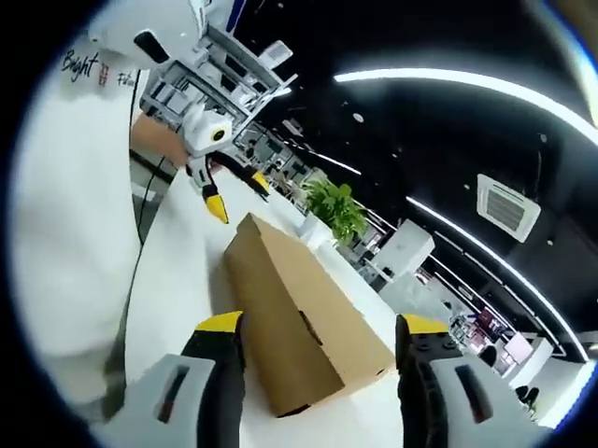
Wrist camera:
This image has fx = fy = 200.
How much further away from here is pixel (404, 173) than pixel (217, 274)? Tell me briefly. Looks like 10.9 feet.
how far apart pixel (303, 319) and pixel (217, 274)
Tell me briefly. Close to 0.6 feet.
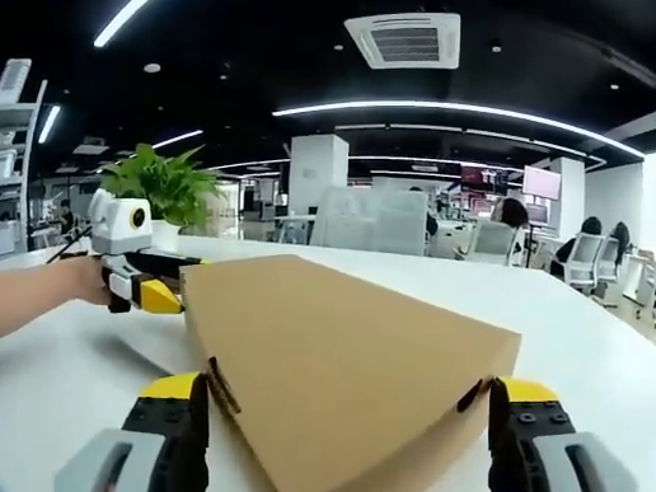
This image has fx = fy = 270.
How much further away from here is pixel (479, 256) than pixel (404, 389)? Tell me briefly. Looks like 6.4 feet.
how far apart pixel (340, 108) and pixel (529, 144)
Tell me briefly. Close to 12.7 feet.
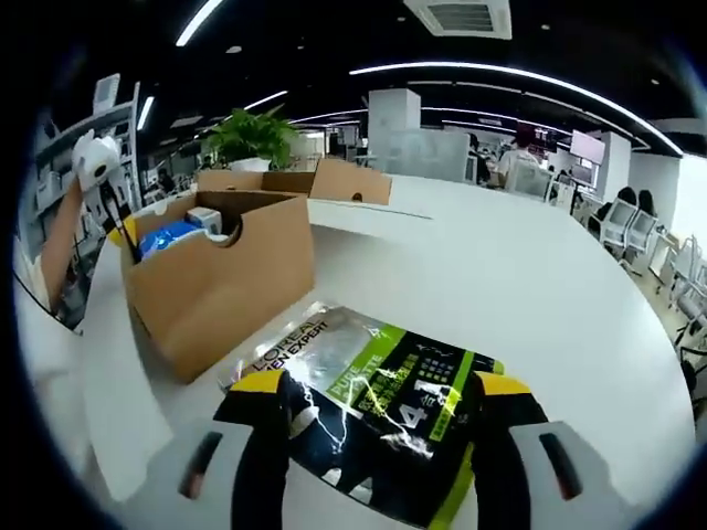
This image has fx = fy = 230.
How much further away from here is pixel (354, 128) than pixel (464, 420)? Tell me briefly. Looks like 16.3 feet.
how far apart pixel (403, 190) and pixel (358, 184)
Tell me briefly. Close to 1.6 feet.
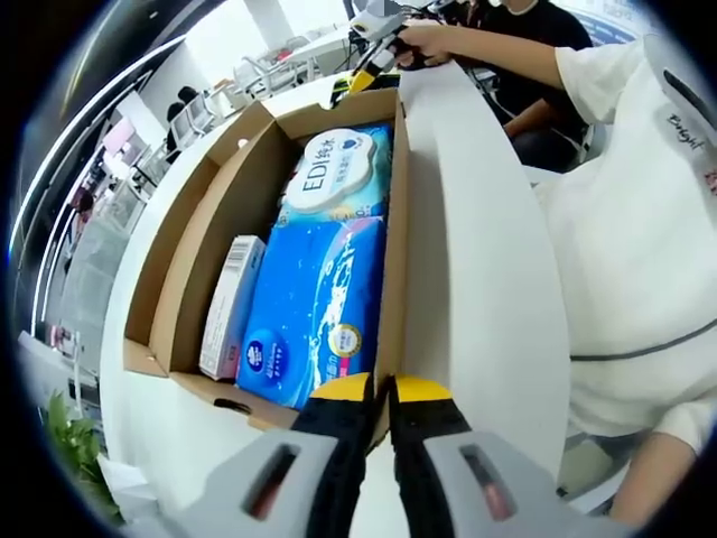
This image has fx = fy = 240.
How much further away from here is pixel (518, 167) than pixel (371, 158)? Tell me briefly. Looks like 0.1 feet.
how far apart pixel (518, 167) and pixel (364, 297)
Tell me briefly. Close to 0.8 feet.
